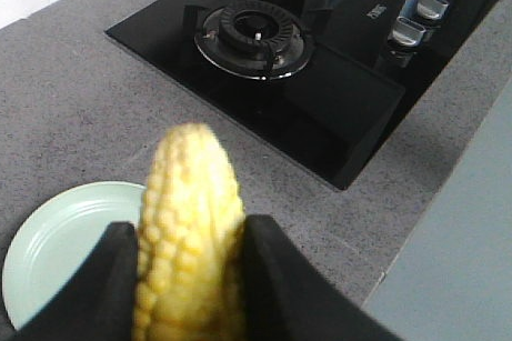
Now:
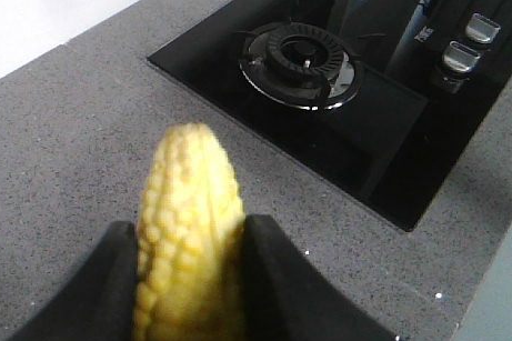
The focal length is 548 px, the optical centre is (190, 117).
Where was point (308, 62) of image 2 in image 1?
[258, 35]
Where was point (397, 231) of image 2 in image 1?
[332, 190]
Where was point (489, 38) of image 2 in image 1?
[438, 14]
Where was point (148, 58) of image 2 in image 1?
[106, 31]
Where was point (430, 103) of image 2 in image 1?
[376, 75]
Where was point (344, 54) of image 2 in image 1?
[294, 28]
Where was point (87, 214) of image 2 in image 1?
[36, 173]
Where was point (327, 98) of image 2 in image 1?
[275, 68]
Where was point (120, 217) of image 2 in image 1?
[67, 175]
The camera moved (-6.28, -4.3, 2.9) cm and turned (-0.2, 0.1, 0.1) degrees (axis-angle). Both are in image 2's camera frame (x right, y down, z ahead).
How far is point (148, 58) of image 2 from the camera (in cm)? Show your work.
Match in image 1: (106, 31)
Lens distortion: small
Corrected for the turn = (106, 31) rotated by (0.2, -0.1, -0.1) degrees = (105, 29)
Parallax in x = 105 - 148 = -43 px
Pixels from centre = 105 - 190 = -85 px
Depth = (focal length · move right - pixels from centre · move ahead) / parallax = (548 · (-6.28) - (-85) · 2.9) / (-43) = (-3441.44 - (-246.5)) / (-43) = -3194.94 / (-43) = 74.3 cm
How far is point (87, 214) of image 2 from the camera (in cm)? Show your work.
Match in image 1: (36, 173)
Lens distortion: small
Corrected for the turn = (36, 173) rotated by (0.2, -0.1, -0.1) degrees = (35, 171)
Parallax in x = 35 - 87 = -52 px
Pixels from centre = 35 - 190 = -155 px
Depth = (focal length · move right - pixels from centre · move ahead) / parallax = (548 · (-6.28) - (-155) · 2.9) / (-52) = (-3441.44 - (-449.5)) / (-52) = -2991.94 / (-52) = 57.5 cm
